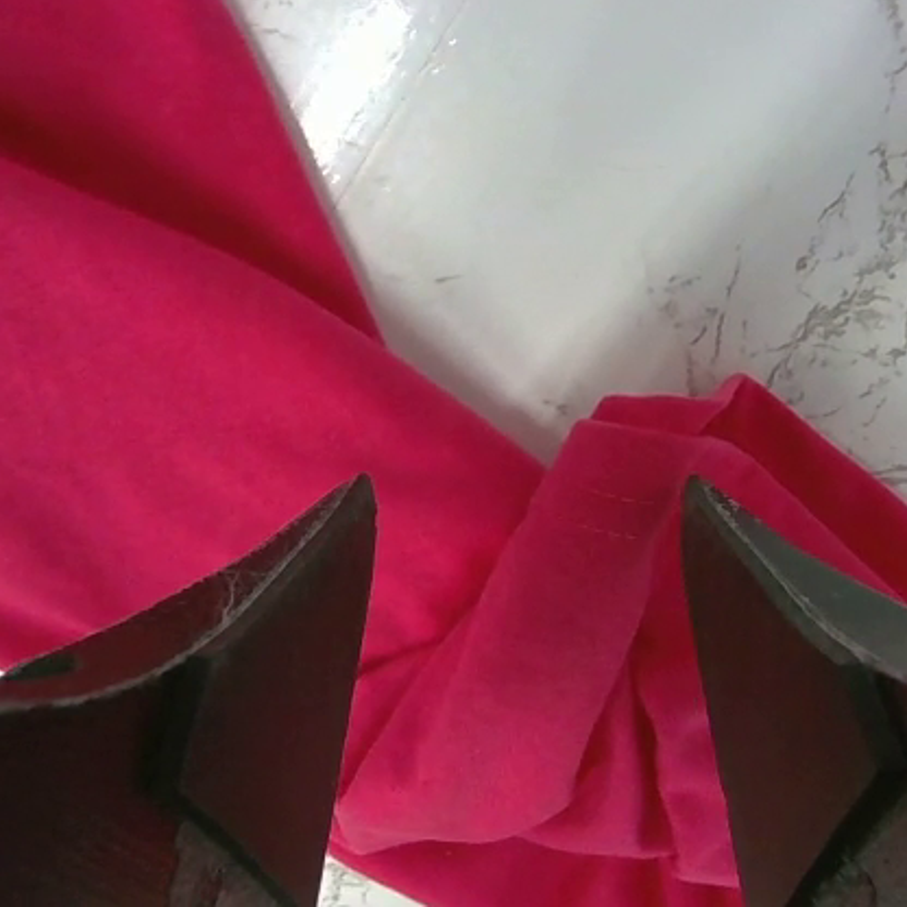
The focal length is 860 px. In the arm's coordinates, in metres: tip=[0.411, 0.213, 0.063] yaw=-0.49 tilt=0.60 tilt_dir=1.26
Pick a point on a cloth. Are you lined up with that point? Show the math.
Cloth: pixel (116, 363)
Spot straight below the gripper: (553, 418)
Error right in the image ≈ -0.088 m
Error up in the image ≈ 0.018 m
Image right, in the arm's axes = (cos(yaw), sin(yaw)) = (cos(-0.49), sin(-0.49)) = (0.882, -0.471)
Image up, in the arm's axes = (-sin(yaw), cos(yaw)) = (0.471, 0.882)
Move = error right × image right + error up × image up = -0.088 × (0.882, -0.471) + 0.018 × (0.471, 0.882) = (-0.069, 0.057) m
Target = tip + move = (0.411, 0.213) + (-0.069, 0.057) = (0.342, 0.270) m
Length of the move = √((-0.069)² + 0.057²) = 0.089 m
Lined up (within 0.02 m)? 0.089 ≥ 0.02, so no
